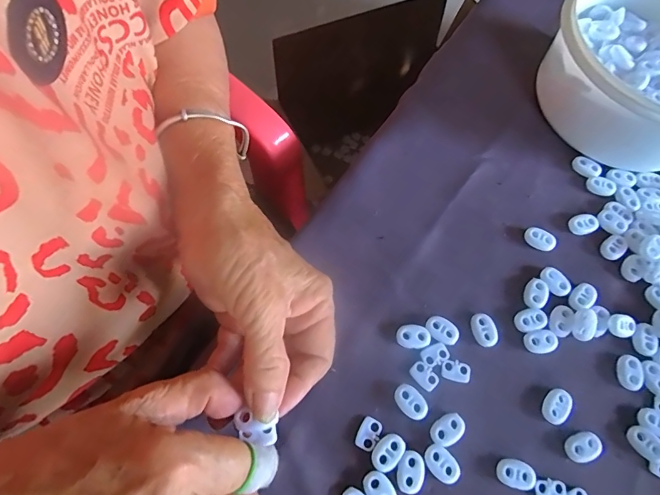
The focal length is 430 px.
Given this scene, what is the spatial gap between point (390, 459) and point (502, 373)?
0.093 metres

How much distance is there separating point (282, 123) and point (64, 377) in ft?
0.830

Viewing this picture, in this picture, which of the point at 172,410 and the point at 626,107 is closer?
the point at 172,410

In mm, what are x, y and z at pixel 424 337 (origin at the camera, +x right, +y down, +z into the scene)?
(62, 60, 285)

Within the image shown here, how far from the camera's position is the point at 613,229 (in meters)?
0.326

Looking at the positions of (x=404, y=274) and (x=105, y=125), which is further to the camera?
(x=404, y=274)

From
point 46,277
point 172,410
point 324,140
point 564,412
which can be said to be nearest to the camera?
point 172,410

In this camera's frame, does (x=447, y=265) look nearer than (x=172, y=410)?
No

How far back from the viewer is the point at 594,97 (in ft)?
1.011

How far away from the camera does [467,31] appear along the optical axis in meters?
0.406

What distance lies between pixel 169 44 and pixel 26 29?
0.373ft

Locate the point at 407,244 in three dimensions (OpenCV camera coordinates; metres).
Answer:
(0.057, -0.002, 0.316)

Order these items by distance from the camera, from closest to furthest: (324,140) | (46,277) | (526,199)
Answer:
(46,277)
(526,199)
(324,140)

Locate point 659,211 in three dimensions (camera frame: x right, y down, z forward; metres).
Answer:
(0.254, -0.028, 0.331)

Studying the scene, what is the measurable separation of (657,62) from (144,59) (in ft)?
1.175

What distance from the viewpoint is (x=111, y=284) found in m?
0.253

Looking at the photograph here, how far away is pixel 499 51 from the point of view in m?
0.400

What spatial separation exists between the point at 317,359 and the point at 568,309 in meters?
0.184

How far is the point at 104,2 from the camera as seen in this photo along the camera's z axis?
20.6 cm

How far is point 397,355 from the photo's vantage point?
28.3cm

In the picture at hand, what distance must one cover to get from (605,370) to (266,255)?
241mm

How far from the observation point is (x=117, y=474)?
0.163 meters

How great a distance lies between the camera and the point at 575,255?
321 mm
